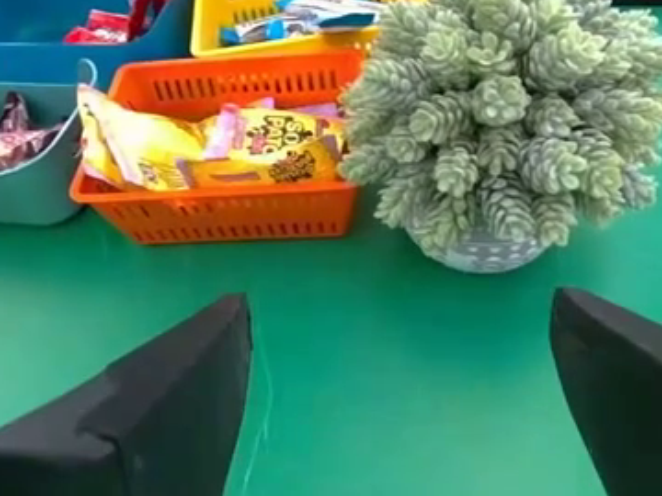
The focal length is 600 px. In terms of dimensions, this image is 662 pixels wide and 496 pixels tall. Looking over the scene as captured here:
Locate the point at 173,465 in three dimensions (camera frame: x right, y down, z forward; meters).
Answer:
(-0.018, 0.025, 0.071)

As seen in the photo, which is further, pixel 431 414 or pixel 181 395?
pixel 431 414

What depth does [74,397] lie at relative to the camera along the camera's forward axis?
0.07 m

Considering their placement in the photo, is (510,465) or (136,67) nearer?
(510,465)

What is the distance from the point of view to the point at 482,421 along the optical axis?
0.27 metres

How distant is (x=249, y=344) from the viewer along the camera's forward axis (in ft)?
0.34

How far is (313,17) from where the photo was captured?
1.320ft

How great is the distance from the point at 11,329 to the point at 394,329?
0.685ft

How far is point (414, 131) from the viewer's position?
0.763 ft

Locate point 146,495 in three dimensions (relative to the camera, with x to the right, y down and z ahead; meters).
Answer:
(-0.020, 0.026, 0.064)

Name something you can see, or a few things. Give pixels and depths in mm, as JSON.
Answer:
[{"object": "plant ball", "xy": [517, 98], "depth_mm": 212}]

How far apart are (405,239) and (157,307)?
0.466 feet

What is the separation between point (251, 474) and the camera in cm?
26.9

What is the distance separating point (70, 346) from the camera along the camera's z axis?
31.9cm

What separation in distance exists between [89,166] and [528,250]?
21.7 cm

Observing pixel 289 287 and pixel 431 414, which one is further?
pixel 289 287

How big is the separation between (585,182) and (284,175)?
0.14 metres

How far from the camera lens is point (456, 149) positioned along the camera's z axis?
0.765 feet
